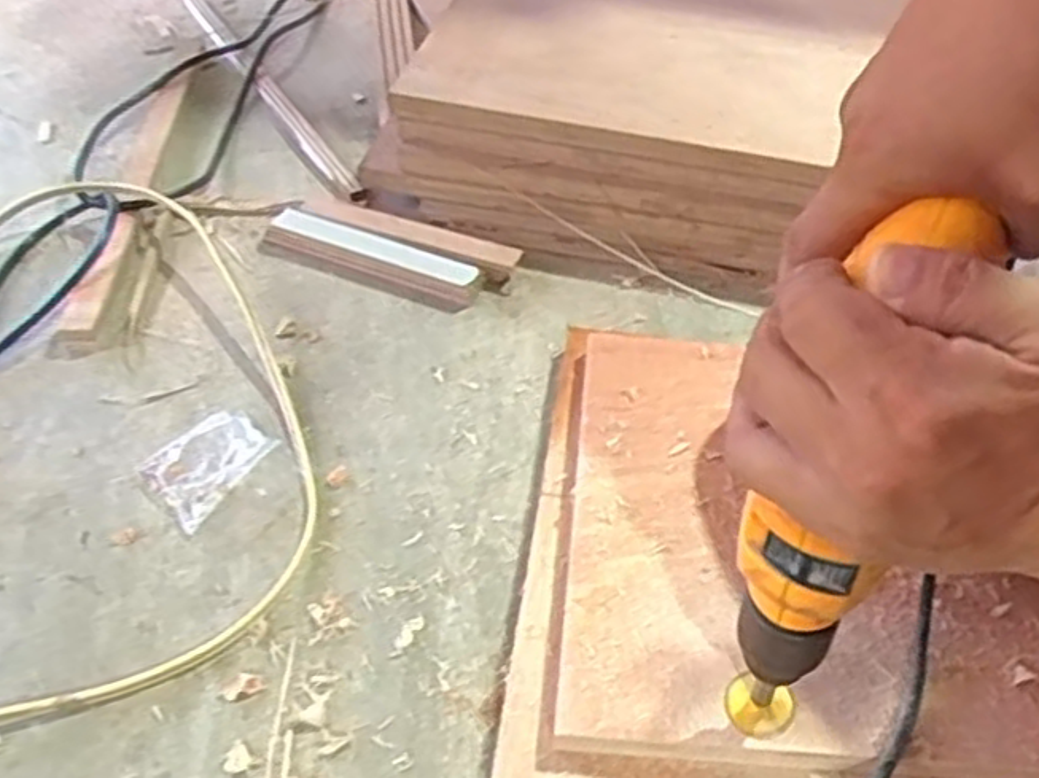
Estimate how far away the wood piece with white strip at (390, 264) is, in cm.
76.1
